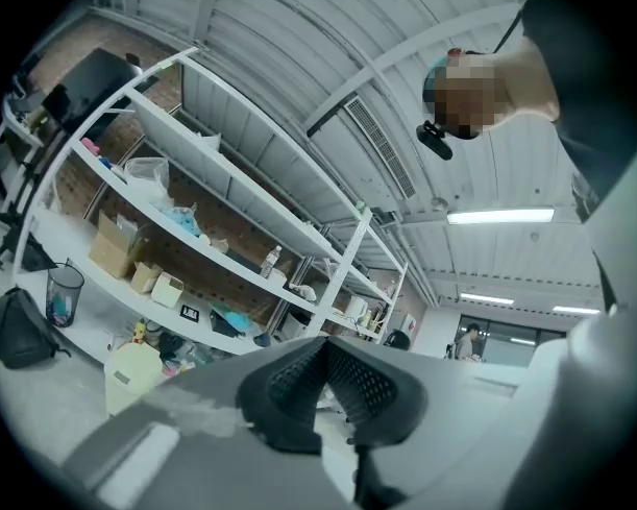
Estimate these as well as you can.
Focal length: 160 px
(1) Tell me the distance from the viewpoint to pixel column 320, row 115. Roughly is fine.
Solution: 133 centimetres
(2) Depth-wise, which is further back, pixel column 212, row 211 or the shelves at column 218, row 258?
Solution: pixel column 212, row 211
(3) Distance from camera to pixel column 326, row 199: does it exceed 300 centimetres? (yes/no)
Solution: no
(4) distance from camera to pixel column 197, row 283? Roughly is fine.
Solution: 112 centimetres
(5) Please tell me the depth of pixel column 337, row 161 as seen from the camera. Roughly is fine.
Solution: 165 centimetres
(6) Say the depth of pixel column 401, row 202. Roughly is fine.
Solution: 212 centimetres
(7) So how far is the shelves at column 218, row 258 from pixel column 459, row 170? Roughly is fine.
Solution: 233 centimetres
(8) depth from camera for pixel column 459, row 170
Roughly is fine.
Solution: 127 centimetres
